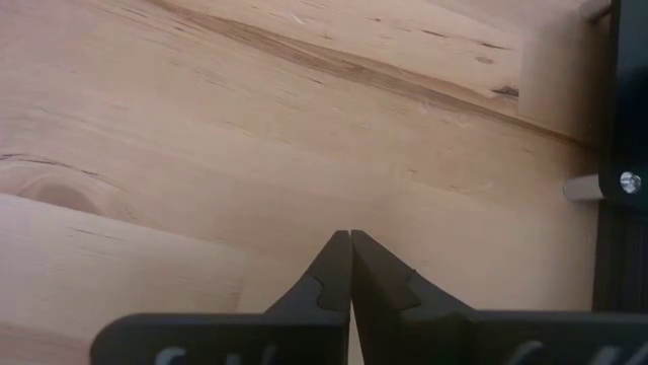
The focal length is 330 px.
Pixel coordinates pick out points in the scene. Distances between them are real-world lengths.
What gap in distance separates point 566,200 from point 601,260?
3.0 centimetres

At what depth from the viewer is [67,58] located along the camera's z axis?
12.5cm

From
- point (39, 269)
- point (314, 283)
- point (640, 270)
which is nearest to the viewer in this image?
point (314, 283)

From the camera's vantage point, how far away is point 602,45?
0.577 feet

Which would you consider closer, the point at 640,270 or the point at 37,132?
the point at 37,132

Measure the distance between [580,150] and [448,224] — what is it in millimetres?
84

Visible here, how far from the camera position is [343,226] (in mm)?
135

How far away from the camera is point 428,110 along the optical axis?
151mm

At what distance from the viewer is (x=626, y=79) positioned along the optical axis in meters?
0.146

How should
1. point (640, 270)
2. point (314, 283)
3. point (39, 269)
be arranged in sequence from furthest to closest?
point (640, 270)
point (39, 269)
point (314, 283)

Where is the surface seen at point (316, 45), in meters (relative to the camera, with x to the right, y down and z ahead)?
(-0.003, -0.062, 0.146)

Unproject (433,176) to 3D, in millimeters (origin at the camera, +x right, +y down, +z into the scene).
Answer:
(50, -3, 146)

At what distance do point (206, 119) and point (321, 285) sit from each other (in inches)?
3.63

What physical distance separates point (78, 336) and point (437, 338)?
0.125 metres

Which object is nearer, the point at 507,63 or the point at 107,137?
the point at 107,137

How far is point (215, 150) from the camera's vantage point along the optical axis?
130mm

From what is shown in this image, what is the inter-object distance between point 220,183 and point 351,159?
5.5 centimetres

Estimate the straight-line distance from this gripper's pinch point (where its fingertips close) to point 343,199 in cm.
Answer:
3.1

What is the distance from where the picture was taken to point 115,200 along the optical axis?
12.1 centimetres

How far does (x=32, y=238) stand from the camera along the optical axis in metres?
0.114

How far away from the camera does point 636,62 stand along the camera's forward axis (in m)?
0.148

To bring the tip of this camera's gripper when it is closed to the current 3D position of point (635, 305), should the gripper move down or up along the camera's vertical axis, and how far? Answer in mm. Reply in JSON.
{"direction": "down", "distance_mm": 33}

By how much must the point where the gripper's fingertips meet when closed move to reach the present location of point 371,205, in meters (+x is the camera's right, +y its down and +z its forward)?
(0.010, -0.010, 0.030)

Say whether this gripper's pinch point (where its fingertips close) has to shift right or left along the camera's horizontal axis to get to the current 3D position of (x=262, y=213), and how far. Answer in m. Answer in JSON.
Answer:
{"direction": "left", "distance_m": 0.034}

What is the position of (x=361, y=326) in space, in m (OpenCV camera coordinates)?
(0.010, 0.037, 0.085)

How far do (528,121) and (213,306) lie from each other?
0.544 feet
